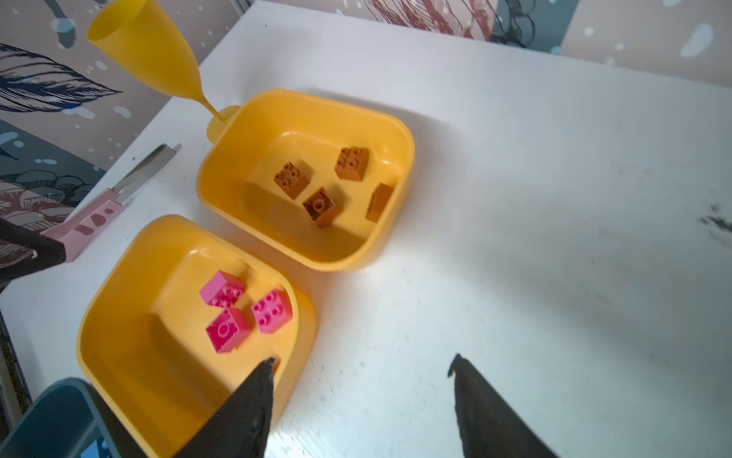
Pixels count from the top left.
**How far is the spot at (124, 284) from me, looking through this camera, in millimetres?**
Roughly 298 millimetres.

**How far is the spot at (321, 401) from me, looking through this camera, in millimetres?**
Roughly 248 millimetres.

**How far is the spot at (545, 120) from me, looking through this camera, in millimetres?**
Roughly 291 millimetres.

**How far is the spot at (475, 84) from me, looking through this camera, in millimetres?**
Roughly 332 millimetres.

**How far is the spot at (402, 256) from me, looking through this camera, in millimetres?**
Roughly 277 millimetres.

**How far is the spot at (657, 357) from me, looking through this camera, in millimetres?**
Roughly 199 millimetres.

